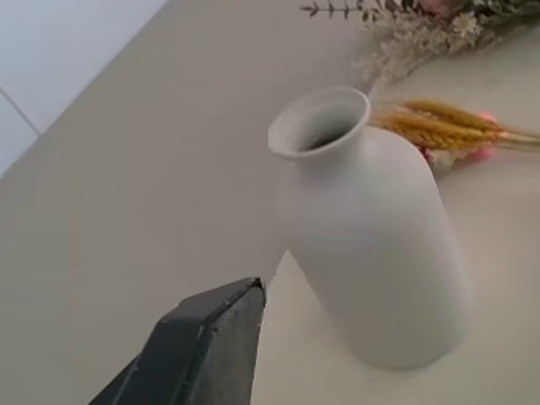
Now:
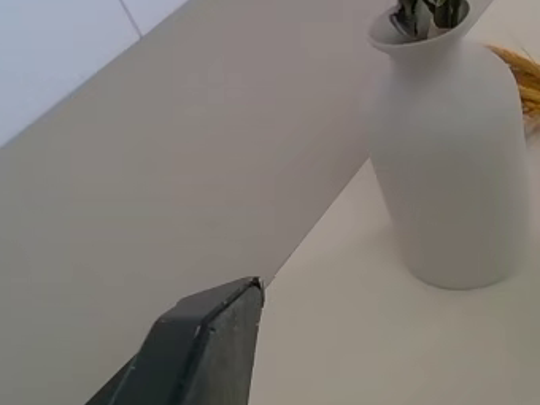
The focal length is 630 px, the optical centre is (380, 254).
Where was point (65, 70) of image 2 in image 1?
out of view
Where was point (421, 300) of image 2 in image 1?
[371, 384]
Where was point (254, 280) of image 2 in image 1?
on the gripper
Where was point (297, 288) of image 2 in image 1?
hidden
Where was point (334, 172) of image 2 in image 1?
[261, 256]
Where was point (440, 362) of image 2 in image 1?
out of view
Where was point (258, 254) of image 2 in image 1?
hidden
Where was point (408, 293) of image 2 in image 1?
[357, 378]
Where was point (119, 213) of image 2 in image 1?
[44, 334]
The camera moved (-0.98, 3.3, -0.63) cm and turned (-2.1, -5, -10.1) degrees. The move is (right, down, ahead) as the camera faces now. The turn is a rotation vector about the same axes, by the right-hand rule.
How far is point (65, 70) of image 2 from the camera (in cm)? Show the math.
In image 1: out of view, so can't triangulate
Estimated depth ≈ 66.2 cm
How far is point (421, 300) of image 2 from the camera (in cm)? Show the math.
In image 1: (371, 384)
Lens distortion: small
Without the rotation = (371, 384) rotated by (2.1, 5, 10.1) degrees = (405, 362)
Disparity in y = 362 - 300 = 62 px
Pixels from centre = 362 - 254 = 108 px
Depth = (focal length · move down - pixels from centre · move ahead) / disparity = (630 · 3.3 - 108 · (-0.63)) / 62 = (2079 - (-68.04)) / 62 = 2147.04 / 62 = 34.6 cm
